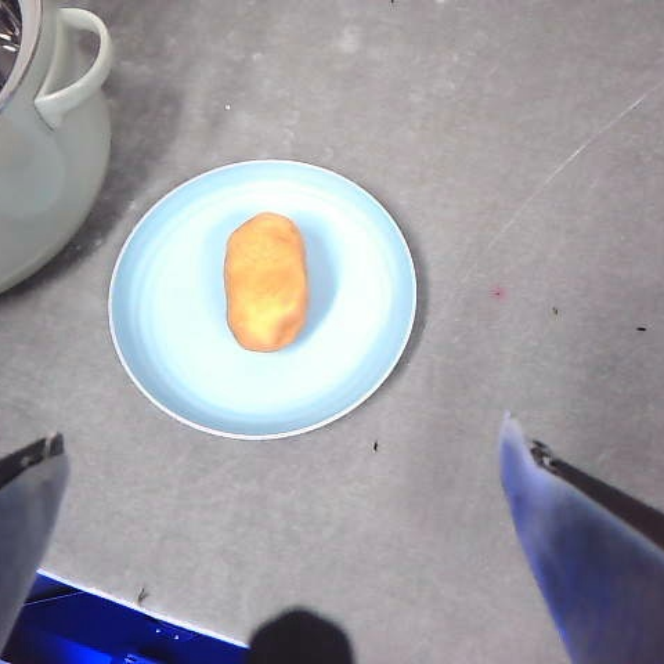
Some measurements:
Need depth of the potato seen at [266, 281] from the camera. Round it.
Around 37 centimetres
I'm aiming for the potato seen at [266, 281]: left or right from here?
Left
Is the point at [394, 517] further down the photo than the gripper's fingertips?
Yes
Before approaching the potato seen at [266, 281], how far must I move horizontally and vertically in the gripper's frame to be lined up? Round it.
1 centimetre left; 3 centimetres down
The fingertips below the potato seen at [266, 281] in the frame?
Yes
